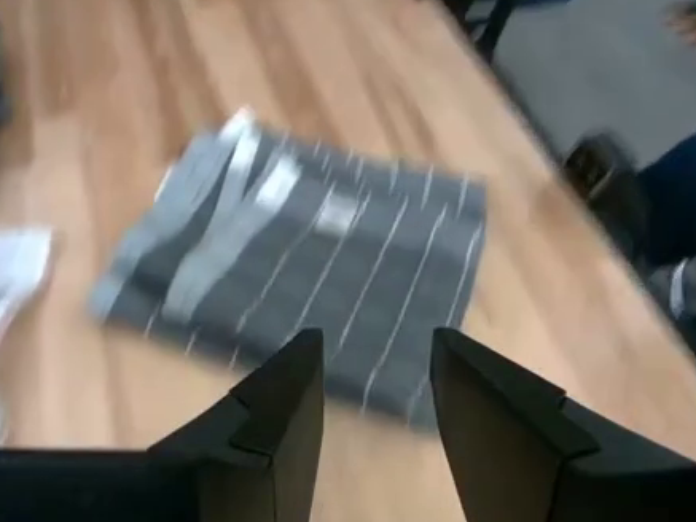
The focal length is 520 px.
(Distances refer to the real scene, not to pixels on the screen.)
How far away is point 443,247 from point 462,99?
215 mm

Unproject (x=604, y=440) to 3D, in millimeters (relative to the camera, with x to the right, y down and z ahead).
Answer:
(30, 21, 62)

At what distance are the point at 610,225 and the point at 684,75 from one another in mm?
1494

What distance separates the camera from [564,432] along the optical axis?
0.209 ft

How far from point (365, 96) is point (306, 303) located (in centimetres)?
25.6

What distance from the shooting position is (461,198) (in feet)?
1.427

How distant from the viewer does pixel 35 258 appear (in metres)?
0.364

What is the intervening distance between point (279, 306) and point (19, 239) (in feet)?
0.662

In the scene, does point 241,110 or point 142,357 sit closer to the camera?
point 142,357

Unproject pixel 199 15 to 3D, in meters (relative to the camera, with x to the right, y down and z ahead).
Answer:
(-0.160, -0.266, 0.546)

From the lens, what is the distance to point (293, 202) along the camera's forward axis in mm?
412

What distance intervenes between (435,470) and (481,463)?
11.18 inches

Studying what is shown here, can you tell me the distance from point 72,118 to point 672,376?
54.1cm

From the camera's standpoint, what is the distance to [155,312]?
0.346 metres

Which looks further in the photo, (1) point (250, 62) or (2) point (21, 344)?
(1) point (250, 62)

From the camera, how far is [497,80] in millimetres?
550

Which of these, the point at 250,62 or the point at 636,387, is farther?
the point at 250,62

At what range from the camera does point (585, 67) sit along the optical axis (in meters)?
1.578

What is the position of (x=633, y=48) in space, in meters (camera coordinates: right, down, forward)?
(0.889, -0.665, 1.659)

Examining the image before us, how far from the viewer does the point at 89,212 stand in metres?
0.401

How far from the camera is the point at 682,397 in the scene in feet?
1.290
